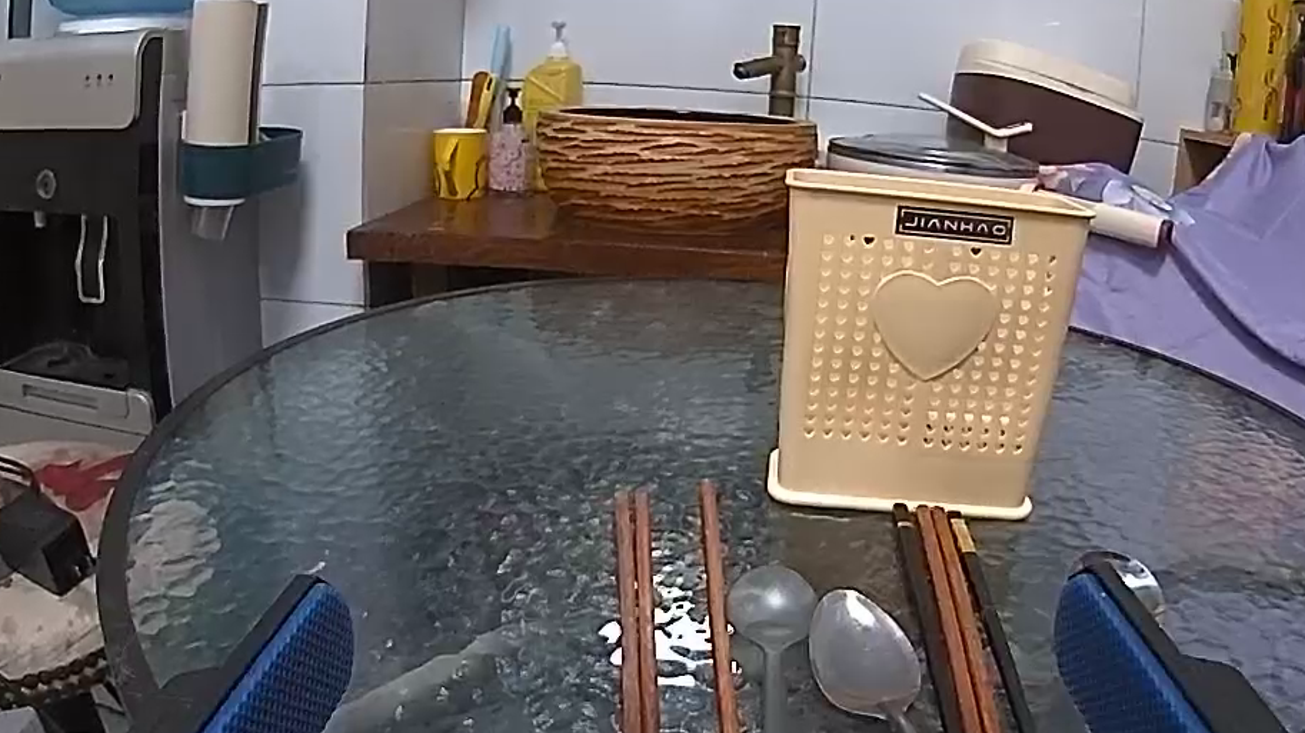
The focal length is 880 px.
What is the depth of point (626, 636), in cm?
30.8
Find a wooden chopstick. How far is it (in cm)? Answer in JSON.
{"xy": [711, 513], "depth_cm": 40.1}
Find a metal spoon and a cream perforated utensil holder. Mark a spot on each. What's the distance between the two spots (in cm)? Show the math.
Metal spoon: pixel (862, 656), depth: about 28.3 cm
Cream perforated utensil holder: pixel (925, 295), depth: about 38.7 cm
Offset in the image plane: about 13.5 cm
Depth offset = 38.7 - 28.3 = 10.4 cm
Distance = sqrt(offset in the image plane^2 + depth offset^2) = sqrt(13.5^2 + 10.4^2) = 17.0 cm
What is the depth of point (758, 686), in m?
0.288
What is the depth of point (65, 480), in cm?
54.6
